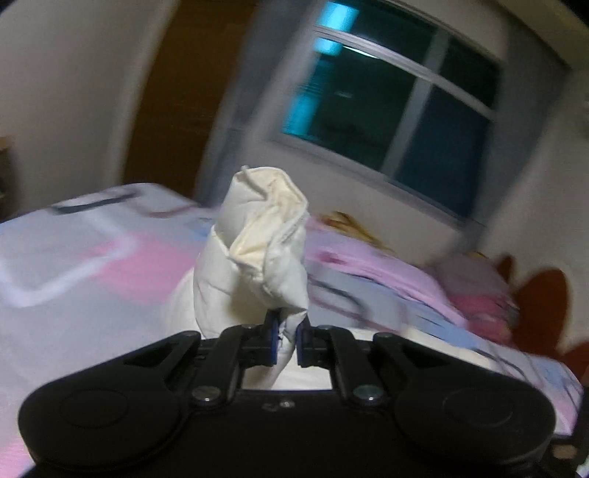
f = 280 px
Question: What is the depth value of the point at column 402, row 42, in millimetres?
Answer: 1420 mm.

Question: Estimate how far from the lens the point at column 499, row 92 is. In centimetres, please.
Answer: 135.3 cm.

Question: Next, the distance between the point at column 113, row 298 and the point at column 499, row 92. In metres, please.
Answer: 2.456 m.

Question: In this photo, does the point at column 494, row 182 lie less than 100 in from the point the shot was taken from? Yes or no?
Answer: Yes.

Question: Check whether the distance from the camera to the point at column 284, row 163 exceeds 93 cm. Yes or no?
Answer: Yes.

